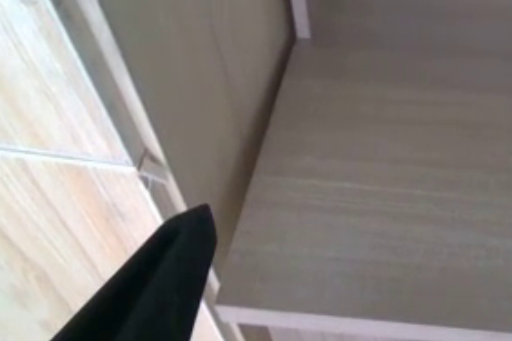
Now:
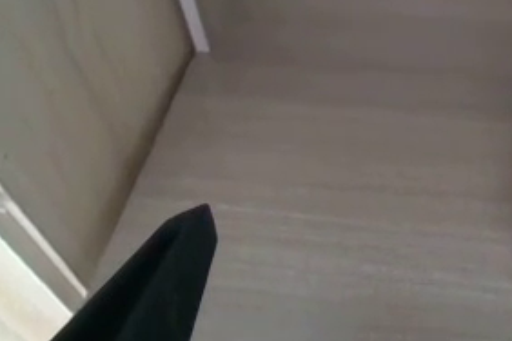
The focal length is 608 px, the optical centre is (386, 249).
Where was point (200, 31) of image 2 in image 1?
[304, 19]
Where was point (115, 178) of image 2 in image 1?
[237, 158]
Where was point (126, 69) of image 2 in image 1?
[249, 52]
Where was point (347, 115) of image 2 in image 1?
[452, 98]
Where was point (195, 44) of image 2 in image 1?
[297, 31]
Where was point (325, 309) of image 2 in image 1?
[458, 280]
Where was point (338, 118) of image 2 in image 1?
[444, 102]
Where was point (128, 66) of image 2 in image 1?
[250, 49]
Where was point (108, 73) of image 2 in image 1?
[237, 55]
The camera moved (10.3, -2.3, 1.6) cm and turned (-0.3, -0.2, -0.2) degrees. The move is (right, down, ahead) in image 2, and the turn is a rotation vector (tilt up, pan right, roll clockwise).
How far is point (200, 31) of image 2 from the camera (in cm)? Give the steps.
Same point in image 1: (304, 19)
Lens distortion: small
With the camera's turn undone = (304, 19) rotated by (0.3, 0.2, 0.2) degrees = (307, 15)
Parallax in x = 307 - 200 = 107 px
Pixels from centre = 307 - 386 = -79 px
Depth = (focal length · move right - pixels from centre · move ahead) / parallax = (608 · 10.3 - (-79) · 1.6) / 107 = (6262.4 - (-126.4)) / 107 = 6388.8 / 107 = 59.7 cm
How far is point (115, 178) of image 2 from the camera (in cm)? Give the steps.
Same point in image 1: (237, 158)
Lens distortion: small
With the camera's turn undone = (237, 158) rotated by (0.3, 0.2, 0.2) degrees = (239, 154)
Parallax in x = 239 - 115 = 124 px
Pixels from centre = 239 - 386 = -147 px
Depth = (focal length · move right - pixels from centre · move ahead) / parallax = (608 · 10.3 - (-147) · 1.6) / 124 = (6262.4 - (-235.2)) / 124 = 6497.6 / 124 = 52.4 cm
